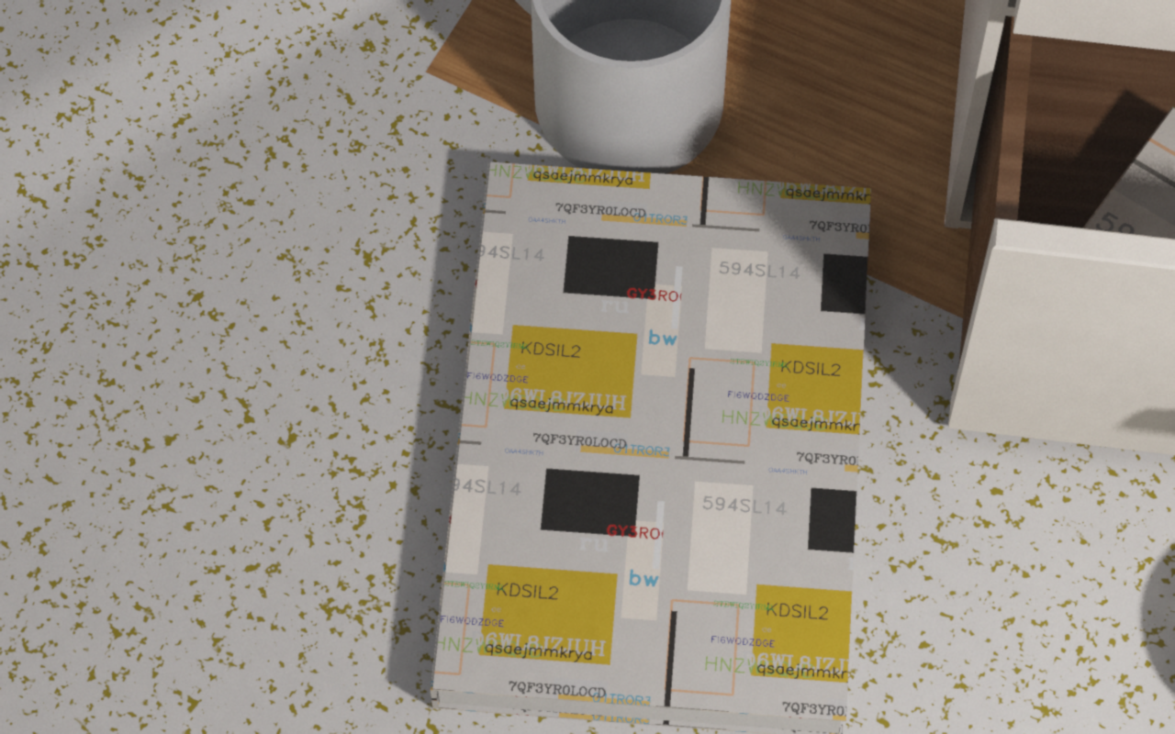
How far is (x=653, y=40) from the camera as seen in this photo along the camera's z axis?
126.9 centimetres

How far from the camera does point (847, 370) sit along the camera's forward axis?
3.883 feet

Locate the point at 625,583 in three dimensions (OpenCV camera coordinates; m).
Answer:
(0.014, 0.081, 1.145)

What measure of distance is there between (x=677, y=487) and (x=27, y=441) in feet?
0.842

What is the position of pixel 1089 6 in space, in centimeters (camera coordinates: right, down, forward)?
(17.4, -12.5, 105.8)

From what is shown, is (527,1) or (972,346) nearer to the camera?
(972,346)

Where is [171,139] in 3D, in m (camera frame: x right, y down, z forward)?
(-0.171, -0.094, 1.255)

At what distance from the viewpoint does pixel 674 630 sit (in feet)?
3.729

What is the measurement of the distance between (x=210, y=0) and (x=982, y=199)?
0.342 meters

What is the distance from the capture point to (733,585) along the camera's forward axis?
114.4 cm

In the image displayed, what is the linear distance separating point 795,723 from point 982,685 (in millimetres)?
74

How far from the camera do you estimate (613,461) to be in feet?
3.829

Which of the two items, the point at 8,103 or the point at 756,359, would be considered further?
the point at 8,103

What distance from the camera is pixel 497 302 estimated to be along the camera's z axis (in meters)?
1.197

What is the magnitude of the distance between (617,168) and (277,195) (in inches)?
5.48

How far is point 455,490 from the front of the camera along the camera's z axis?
116.2cm

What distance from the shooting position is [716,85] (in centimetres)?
121.7

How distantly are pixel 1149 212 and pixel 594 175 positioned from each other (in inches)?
8.67

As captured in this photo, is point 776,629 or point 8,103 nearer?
point 776,629

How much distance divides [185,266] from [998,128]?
33.3 cm

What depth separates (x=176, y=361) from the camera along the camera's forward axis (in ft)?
3.971
